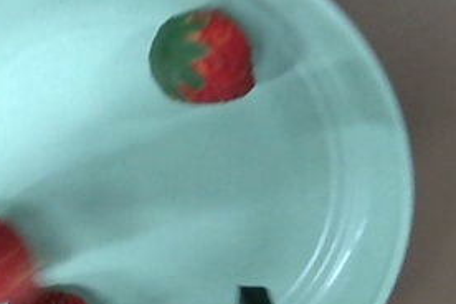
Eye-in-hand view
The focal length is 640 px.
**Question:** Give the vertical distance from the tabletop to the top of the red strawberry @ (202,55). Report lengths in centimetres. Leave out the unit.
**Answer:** 3.2

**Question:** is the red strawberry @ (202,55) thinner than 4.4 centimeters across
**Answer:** yes

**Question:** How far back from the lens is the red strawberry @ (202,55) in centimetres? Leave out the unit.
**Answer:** 19.3

